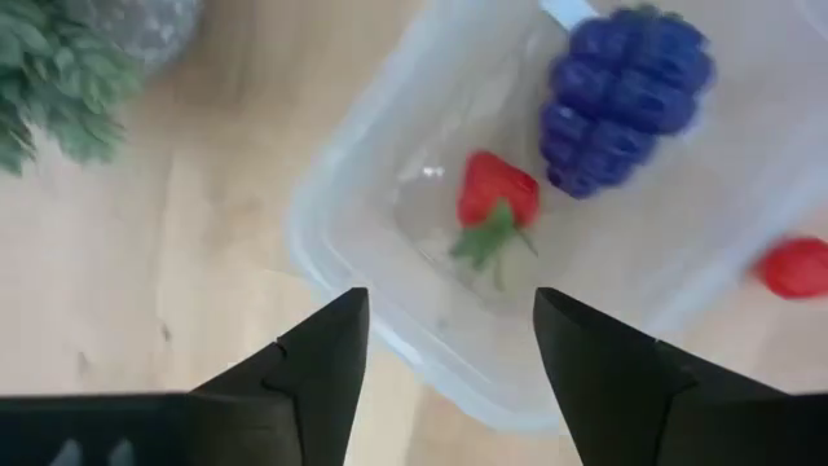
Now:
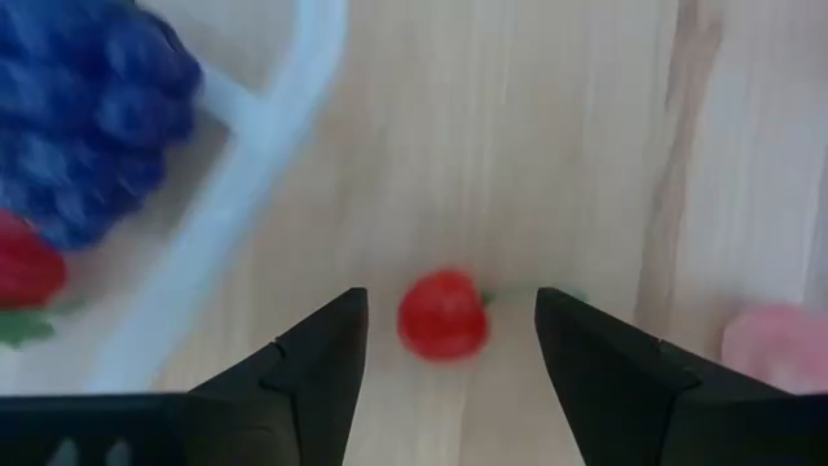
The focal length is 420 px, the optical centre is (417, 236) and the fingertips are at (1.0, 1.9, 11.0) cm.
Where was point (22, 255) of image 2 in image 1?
[520, 185]
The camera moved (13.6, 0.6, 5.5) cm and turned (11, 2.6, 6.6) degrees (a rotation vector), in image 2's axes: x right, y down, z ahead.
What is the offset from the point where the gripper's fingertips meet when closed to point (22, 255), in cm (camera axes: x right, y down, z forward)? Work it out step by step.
Match in image 1: (520, 185)
Lens distortion: small
Corrected for the turn = (520, 185) rotated by (-11, -2.6, -6.6) degrees = (498, 256)
Disparity in x = 498 - 22 = 476 px
Pixels from centre = 498 - 417 = 81 px
Depth = (focal length * move right - pixels from centre * move ahead) / disparity = (420 * 13.6 - 81 * 5.5) / 476 = (5712 - 445.5) / 476 = 5266.5 / 476 = 11.1 cm
Right of the camera ~ -10.6 cm
Down from the camera ~ 0.5 cm
Offset = (right, down, depth) - fingertips = (-10.6, 0.5, 11.1) - (1.0, 1.9, 11.0) = (-11.6, -1.4, 0.1) cm
If I closed now, would that point be between the fingertips? no
